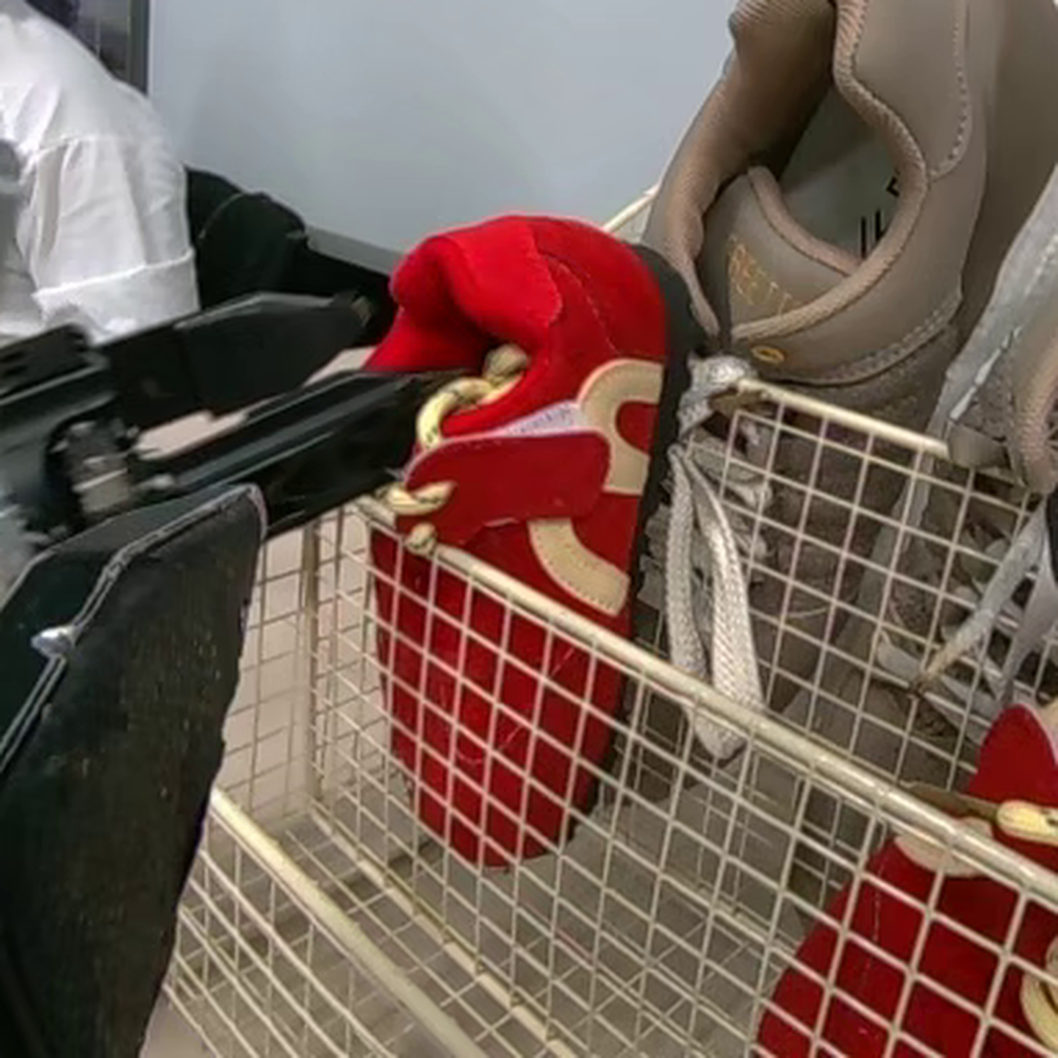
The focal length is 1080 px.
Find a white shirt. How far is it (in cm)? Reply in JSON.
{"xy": [101, 261], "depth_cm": 87.6}
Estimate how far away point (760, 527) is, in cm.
27.2
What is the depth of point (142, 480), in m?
0.212
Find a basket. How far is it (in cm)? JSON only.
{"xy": [474, 976], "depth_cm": 30.0}
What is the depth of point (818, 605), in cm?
26.8
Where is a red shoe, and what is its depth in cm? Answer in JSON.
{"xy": [535, 469], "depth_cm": 23.8}
